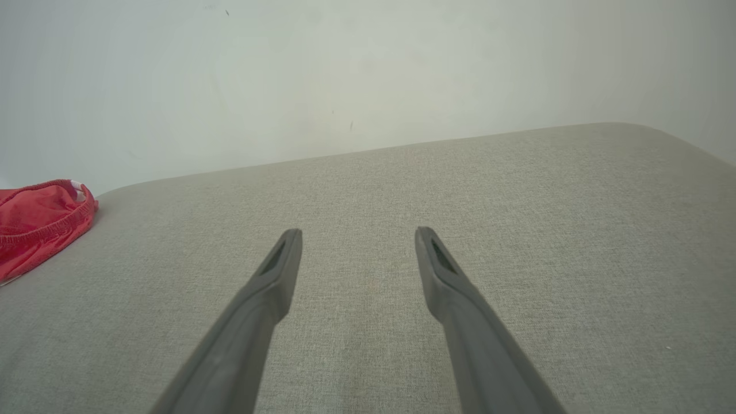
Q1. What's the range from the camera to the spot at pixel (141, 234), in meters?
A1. 0.355 meters or so.

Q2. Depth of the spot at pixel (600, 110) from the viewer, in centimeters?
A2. Maybe 53.3 centimeters.

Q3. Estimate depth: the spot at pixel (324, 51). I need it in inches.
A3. The camera is 20.7 inches from the spot at pixel (324, 51).

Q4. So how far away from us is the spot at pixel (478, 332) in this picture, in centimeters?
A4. That's 6.8 centimeters.

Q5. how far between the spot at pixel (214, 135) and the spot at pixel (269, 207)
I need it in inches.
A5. 17.1 inches or so.

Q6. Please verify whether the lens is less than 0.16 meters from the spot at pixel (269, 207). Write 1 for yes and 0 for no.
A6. 0

